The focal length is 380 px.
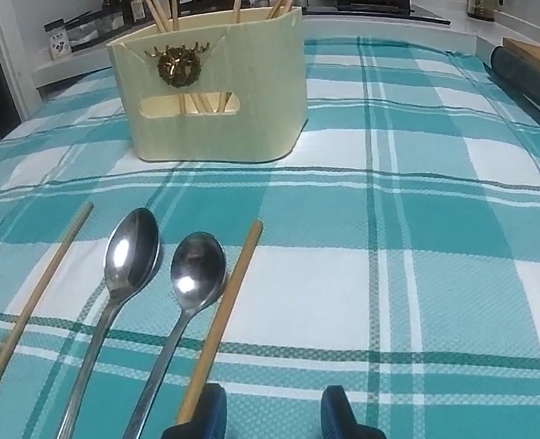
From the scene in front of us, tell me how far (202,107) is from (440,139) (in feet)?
0.75

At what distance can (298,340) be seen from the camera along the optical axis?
0.605 ft

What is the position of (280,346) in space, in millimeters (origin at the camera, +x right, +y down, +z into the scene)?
(5, 63, 183)

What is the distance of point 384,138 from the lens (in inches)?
13.83

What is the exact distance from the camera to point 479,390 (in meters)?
0.15

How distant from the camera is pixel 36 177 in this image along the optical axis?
1.266 feet

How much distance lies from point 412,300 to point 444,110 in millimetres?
308

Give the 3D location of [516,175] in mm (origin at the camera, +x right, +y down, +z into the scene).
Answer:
(223, -50, 295)

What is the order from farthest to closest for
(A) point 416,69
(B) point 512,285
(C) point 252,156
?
(A) point 416,69
(C) point 252,156
(B) point 512,285

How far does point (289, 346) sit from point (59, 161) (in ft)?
1.22

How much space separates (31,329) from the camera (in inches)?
8.00

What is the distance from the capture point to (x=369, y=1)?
32.81 inches

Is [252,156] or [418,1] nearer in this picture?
[252,156]

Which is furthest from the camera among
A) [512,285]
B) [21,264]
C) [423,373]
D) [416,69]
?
[416,69]

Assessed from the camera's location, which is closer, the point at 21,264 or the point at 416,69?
the point at 21,264

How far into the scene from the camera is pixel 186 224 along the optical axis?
27.2 centimetres

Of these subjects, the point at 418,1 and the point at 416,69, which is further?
the point at 418,1

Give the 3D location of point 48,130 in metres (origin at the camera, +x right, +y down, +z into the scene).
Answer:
(-0.346, -0.157, 0.521)

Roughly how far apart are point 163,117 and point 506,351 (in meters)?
0.32

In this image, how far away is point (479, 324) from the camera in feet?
0.59

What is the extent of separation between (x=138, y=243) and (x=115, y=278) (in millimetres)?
26

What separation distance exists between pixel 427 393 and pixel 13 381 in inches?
8.98

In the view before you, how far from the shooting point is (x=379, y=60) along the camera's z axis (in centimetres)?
60.4
